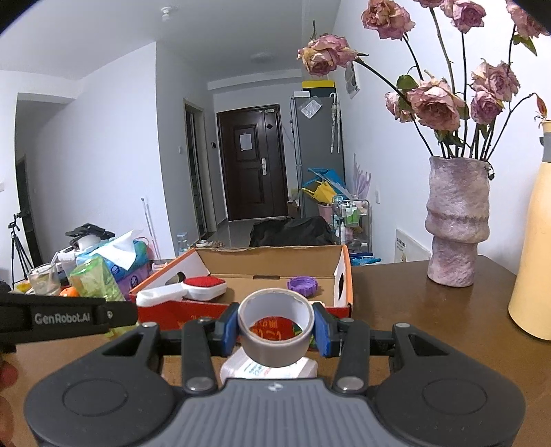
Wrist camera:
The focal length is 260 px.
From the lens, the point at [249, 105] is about 416 centimetres away.
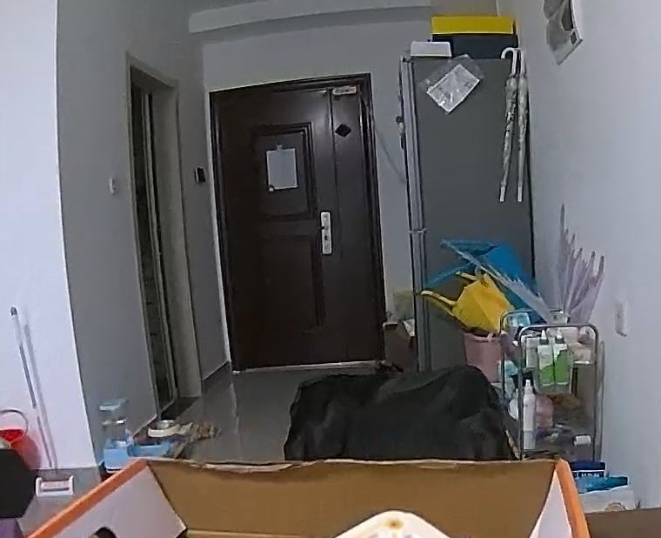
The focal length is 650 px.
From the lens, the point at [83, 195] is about 285 centimetres away.
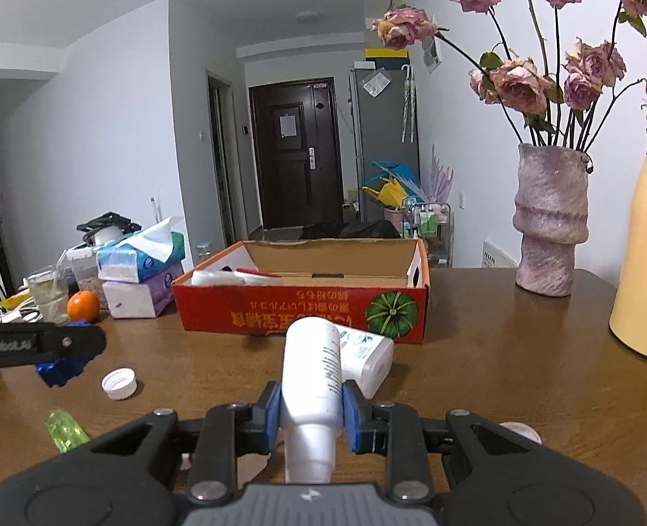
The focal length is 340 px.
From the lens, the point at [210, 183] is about 330 centimetres away.
